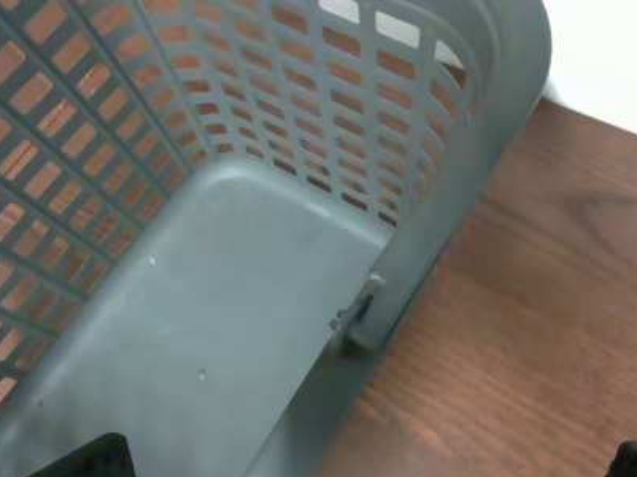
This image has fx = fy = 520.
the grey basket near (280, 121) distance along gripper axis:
33.1 cm
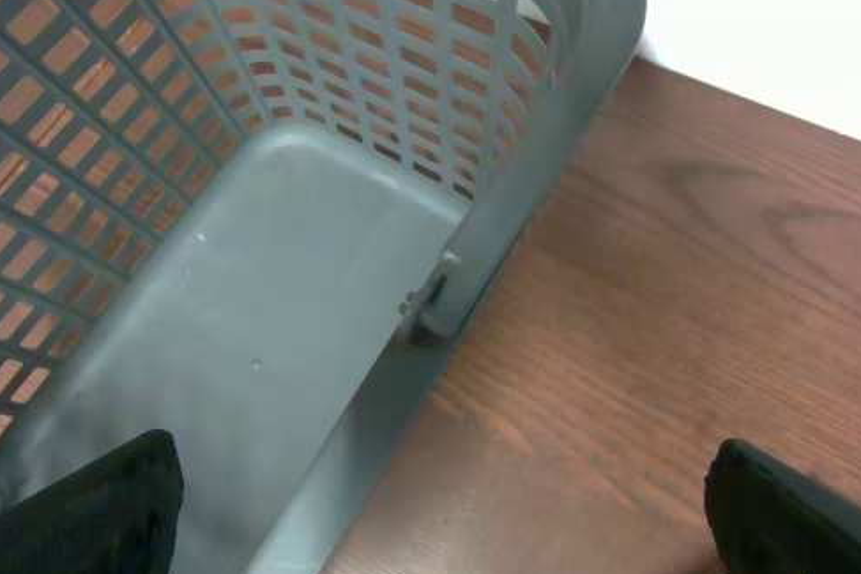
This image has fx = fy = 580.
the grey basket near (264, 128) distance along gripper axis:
39.2 cm
